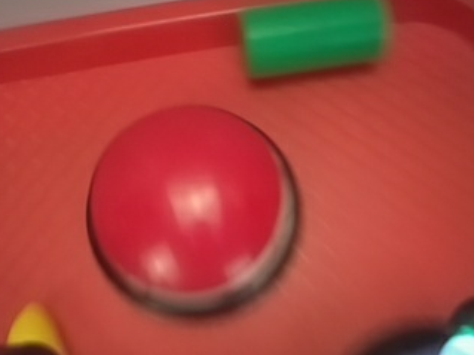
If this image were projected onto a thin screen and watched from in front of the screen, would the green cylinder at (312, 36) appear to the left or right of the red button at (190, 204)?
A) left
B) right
B)
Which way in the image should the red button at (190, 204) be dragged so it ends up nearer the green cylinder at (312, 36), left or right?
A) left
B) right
B)
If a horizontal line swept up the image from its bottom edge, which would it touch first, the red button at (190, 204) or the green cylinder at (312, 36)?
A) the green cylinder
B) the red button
B)
